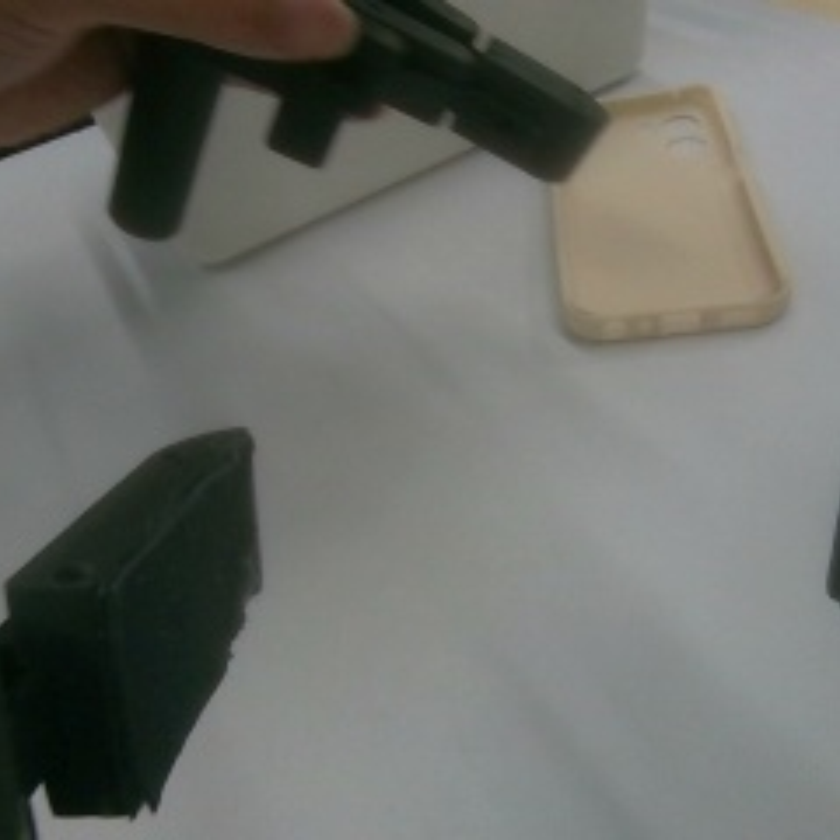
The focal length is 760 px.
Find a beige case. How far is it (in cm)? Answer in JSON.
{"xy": [670, 260], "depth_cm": 30.0}
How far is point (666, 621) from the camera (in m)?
0.20
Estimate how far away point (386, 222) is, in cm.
35.2
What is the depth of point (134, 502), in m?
0.08
